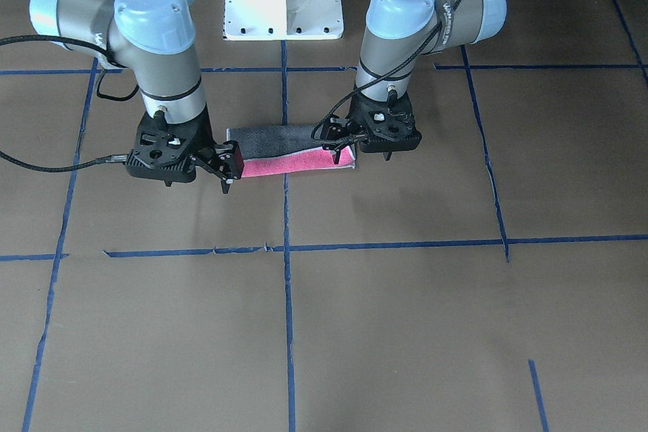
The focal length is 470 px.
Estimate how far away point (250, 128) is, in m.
0.909
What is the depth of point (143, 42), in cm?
48.8
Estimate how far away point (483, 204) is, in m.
0.886
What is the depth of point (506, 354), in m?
0.774
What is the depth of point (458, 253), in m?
0.844
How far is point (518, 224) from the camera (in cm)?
87.5
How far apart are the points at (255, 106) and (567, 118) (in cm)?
65.0
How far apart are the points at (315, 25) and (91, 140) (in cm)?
52.4
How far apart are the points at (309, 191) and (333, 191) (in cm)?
4.5
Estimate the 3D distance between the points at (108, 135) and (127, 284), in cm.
30.4
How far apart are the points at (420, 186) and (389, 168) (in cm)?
7.0
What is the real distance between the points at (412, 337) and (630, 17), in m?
0.938
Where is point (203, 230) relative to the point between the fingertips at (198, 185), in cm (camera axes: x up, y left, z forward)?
-8.0, 1.5, 9.6
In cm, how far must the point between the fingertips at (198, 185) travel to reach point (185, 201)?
13.2
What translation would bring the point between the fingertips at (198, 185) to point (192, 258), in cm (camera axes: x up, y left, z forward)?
-12.7, 2.9, 7.0
